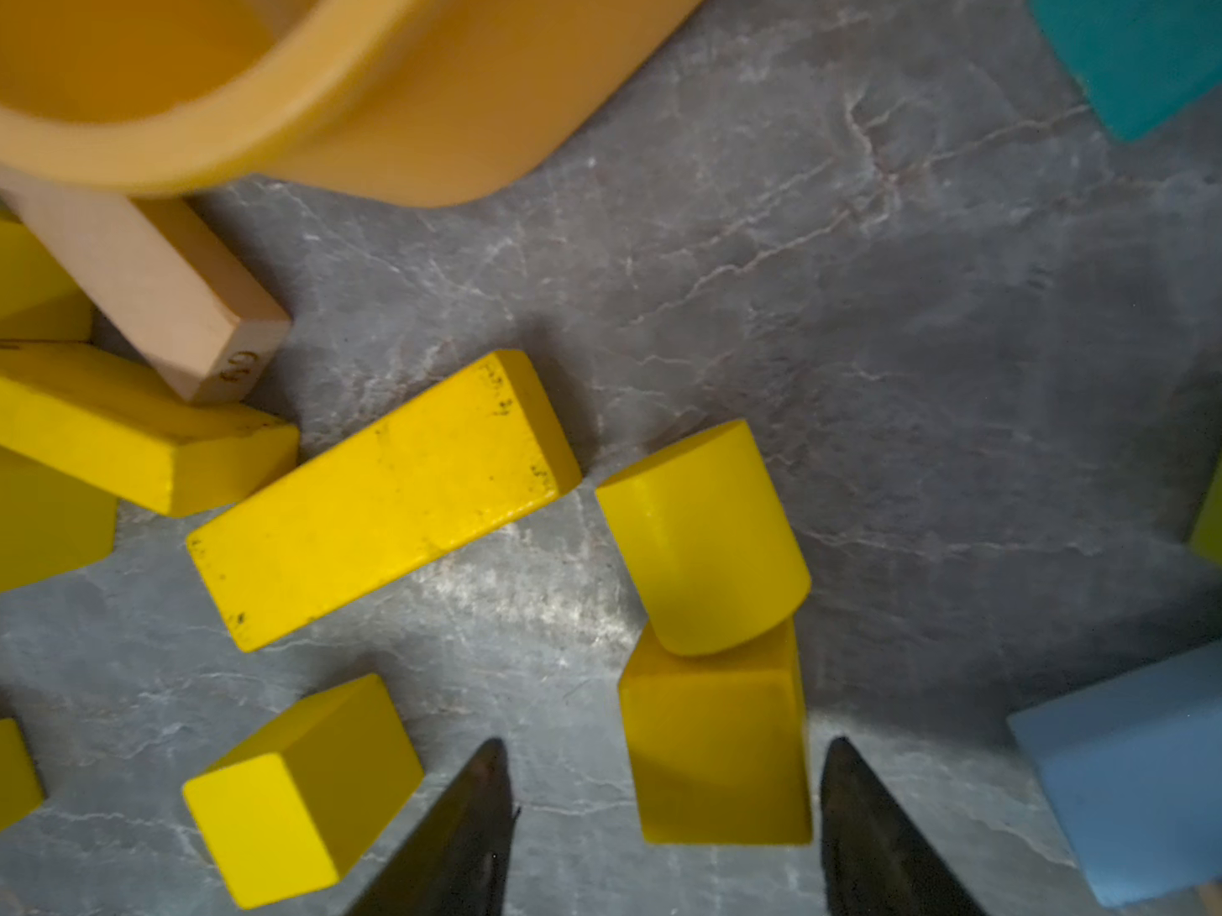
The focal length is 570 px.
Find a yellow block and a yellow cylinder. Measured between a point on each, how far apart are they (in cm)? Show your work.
Yellow block: at (714, 741), depth ≈ 9.5 cm
Yellow cylinder: at (700, 536), depth ≈ 9.2 cm
Gap in the image plane ≈ 3.2 cm
Depth gap = 9.5 - 9.2 = 0.3 cm
Straight-line distance = √(gap in the image plane² + depth gap²) = √(3.2² + 0.3²) = 3.2 cm
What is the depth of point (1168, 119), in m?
0.094
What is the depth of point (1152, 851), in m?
0.097
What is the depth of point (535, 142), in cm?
9.6
